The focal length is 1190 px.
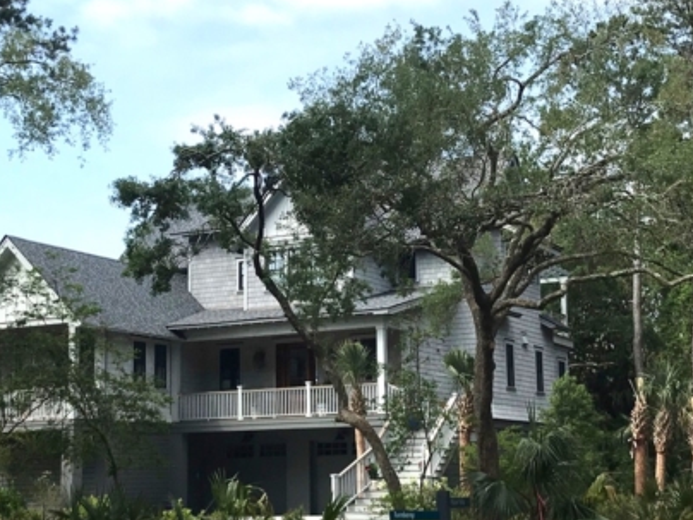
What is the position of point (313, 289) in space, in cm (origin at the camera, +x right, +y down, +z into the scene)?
(-60, 53, 2147)

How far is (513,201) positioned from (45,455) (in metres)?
9.25

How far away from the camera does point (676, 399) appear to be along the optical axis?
3654 centimetres

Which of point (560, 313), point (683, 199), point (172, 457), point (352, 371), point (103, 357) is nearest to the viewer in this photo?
point (683, 199)

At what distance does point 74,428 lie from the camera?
2046cm

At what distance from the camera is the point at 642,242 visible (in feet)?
63.7

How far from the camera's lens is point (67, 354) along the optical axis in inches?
793

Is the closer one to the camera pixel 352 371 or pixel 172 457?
pixel 352 371

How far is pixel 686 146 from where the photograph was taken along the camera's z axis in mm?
17930

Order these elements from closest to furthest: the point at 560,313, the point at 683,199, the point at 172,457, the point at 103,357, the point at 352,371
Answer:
the point at 683,199 < the point at 103,357 < the point at 352,371 < the point at 172,457 < the point at 560,313

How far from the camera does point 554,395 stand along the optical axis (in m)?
34.4

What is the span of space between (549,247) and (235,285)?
11453 millimetres

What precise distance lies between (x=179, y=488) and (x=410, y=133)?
61.3ft

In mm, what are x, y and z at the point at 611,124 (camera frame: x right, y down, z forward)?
(4153, -2124, 18888)

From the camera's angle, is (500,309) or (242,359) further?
(242,359)

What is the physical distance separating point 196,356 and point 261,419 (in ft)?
14.5

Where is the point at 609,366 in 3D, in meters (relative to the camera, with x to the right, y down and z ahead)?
(10.29, 4.16, 46.93)

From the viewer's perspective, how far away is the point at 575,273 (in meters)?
27.2

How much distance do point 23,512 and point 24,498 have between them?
16.8 feet

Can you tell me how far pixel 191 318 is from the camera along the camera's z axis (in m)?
34.7

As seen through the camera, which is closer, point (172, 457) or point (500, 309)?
point (500, 309)

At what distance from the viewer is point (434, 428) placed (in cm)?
2672

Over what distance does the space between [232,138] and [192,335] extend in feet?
51.1
